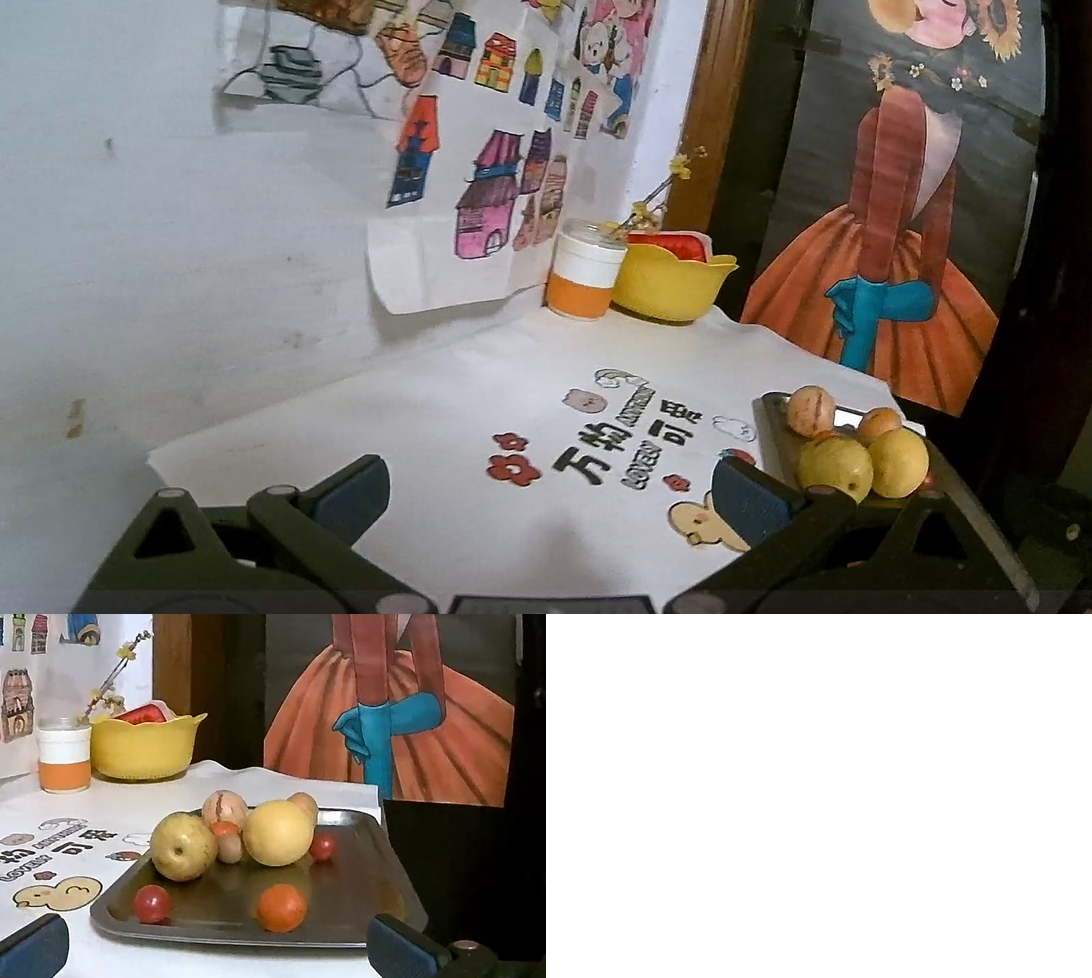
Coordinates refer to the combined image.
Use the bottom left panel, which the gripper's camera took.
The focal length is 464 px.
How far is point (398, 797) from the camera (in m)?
1.020
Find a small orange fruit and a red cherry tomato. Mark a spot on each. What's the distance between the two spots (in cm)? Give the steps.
Small orange fruit: pixel (282, 906), depth ≈ 26.3 cm
Red cherry tomato: pixel (152, 903), depth ≈ 28.2 cm
Offset across the image ≈ 7.8 cm
Depth offset = 28.2 - 26.3 = 1.9 cm
Total distance = √(offset across the image² + depth offset²) = √(7.8² + 1.9²) = 8.0 cm
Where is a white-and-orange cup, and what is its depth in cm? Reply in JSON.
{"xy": [63, 759], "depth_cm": 64.2}
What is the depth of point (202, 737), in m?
0.948
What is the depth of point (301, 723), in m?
1.039
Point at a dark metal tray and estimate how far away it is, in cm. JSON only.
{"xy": [360, 868], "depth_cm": 37.3}
